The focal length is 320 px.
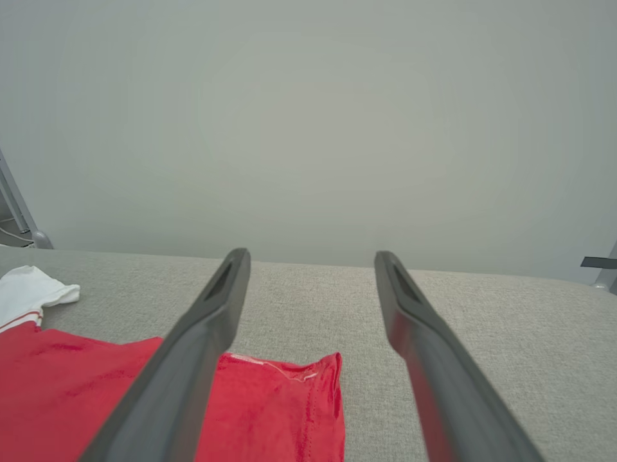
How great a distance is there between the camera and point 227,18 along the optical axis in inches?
17.39

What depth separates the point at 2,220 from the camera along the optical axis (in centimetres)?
136.4

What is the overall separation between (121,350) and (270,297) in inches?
5.53

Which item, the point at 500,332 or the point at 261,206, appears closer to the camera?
the point at 500,332

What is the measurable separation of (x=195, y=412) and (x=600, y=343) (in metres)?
0.356

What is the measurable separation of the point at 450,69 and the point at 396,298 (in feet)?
1.461

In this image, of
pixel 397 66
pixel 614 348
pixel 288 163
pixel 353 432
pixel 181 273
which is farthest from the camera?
pixel 288 163

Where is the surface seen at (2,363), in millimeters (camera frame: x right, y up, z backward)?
(-252, -109, -243)

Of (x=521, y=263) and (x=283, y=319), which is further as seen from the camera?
(x=521, y=263)

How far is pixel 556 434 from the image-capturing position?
0.661ft

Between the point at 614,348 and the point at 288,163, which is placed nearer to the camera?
the point at 614,348

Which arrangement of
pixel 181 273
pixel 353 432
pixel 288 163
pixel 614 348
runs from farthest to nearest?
pixel 288 163 → pixel 181 273 → pixel 614 348 → pixel 353 432

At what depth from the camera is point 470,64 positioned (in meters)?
0.417

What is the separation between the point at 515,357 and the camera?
259mm

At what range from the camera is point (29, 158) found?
2.068 feet

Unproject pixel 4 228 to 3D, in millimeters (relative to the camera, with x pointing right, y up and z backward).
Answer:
(-1334, 10, -1306)

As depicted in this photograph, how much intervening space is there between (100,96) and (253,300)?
18.99 inches

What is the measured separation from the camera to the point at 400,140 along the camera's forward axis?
0.479 meters

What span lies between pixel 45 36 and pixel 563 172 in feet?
2.793

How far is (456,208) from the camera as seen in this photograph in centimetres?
51.5

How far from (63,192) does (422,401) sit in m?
0.817

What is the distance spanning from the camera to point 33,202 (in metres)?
0.691

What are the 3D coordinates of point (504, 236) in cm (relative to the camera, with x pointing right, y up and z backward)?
(32.0, -0.9, -52.3)
